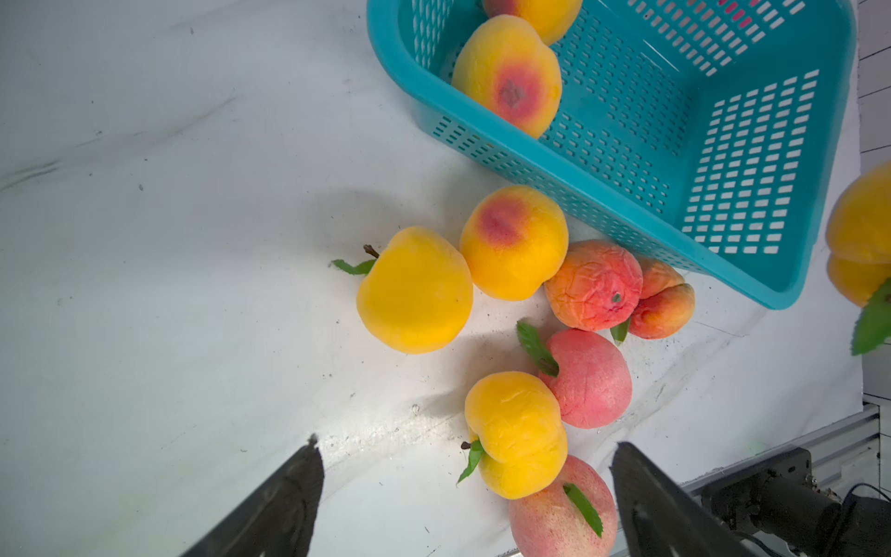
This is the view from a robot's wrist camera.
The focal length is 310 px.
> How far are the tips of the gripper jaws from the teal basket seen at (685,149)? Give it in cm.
38.4 centimeters
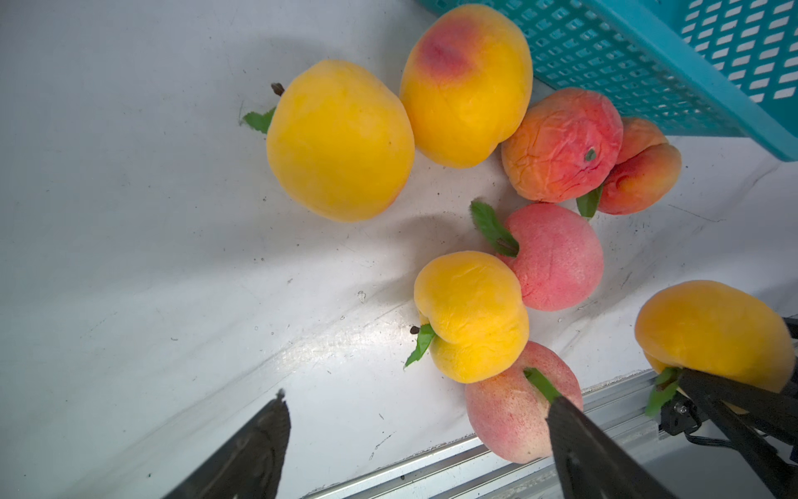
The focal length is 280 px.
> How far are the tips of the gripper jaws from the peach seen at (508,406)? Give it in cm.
11.1 centimeters
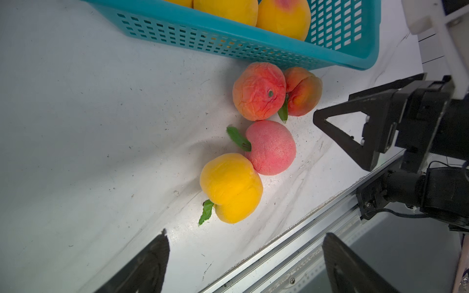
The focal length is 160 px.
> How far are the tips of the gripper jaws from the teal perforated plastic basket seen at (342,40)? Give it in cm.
28.7 centimeters
